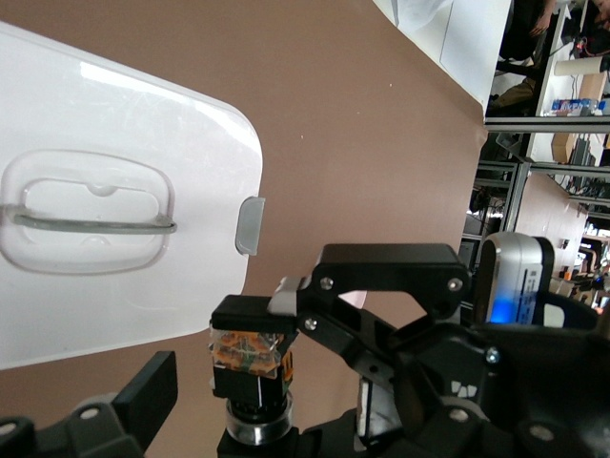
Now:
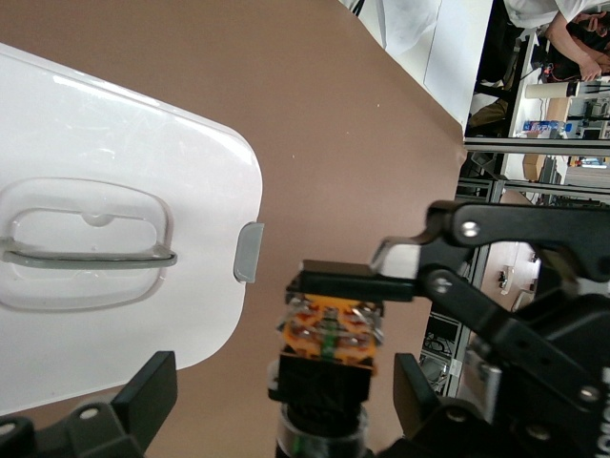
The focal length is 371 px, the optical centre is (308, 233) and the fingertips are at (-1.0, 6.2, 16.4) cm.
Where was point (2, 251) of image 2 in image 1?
[12, 215]
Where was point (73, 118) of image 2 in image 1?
[75, 94]
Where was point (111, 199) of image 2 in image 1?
[115, 171]
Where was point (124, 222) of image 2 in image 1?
[127, 193]
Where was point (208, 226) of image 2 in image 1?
[208, 199]
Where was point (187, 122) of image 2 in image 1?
[184, 98]
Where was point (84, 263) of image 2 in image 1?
[88, 229]
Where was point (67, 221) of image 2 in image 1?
[73, 191]
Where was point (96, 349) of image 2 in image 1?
[105, 310]
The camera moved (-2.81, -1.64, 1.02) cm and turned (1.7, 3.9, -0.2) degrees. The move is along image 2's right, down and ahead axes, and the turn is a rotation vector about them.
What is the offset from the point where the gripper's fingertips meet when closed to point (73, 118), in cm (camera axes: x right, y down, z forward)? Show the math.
In image 1: (75, 94)
Lens distortion: small
With the camera's turn undone = (75, 94) rotated by (-1.7, -3.9, 0.2) degrees = (42, 99)
Shift in x = 42 - 73 = -31 px
Pixels from centre = 42 - 308 = -266 px
Depth = (focal length * move right - pixels from centre * move ahead) / shift = (371 * (-2.81) - (-266) * 1.02) / (-31) = (-1042.51 - (-271.32)) / (-31) = -771.19 / (-31) = 24.9 cm
Right of the camera ~ -16.0 cm
Down from the camera ~ -7.7 cm
Offset = (right, down, depth) - fingertips = (-16.0, -7.7, 24.9) - (-1.0, 6.2, 16.4) = (-15.0, -13.9, 8.5) cm
Between the fingers? no
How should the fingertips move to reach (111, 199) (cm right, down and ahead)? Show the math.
In image 1: (115, 171)
Lens distortion: small
With the camera's turn undone = (115, 171) rotated by (-1.7, -3.9, 0.2) degrees = (83, 179)
Shift in x = 83 - 111 = -28 px
Pixels from centre = 83 - 308 = -225 px
Depth = (focal length * move right - pixels from centre * move ahead) / shift = (371 * (-2.81) - (-225) * 1.02) / (-28) = (-1042.51 - (-229.5)) / (-28) = -813.01 / (-28) = 29.0 cm
Right of the camera = (x - centre x) * depth / focal length = (111 - 308) * 29.0 / 371 = -15.4 cm
Down from the camera = (y - centre y) * depth / focal length = (199 - 233) * 29.0 / 371 = -2.7 cm
Offset = (right, down, depth) - fingertips = (-15.4, -2.7, 29.0) - (-1.0, 6.2, 16.4) = (-14.4, -8.9, 12.6) cm
Between the fingers? no
